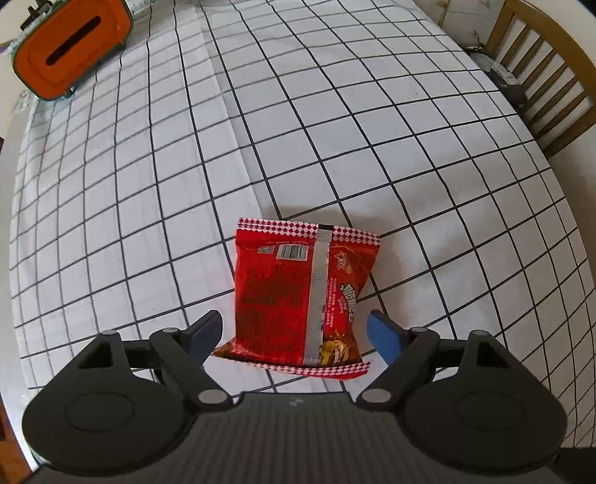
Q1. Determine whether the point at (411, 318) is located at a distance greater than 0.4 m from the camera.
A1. No

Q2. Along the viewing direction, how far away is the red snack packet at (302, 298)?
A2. 0.161 m

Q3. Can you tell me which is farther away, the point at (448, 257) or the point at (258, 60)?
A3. The point at (258, 60)

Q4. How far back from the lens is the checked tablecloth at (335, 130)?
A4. 0.231 m

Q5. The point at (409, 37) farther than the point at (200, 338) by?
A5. 0.158 m

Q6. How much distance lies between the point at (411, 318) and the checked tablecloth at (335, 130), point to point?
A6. 0.169 m

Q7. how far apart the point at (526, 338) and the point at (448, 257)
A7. 0.116 m

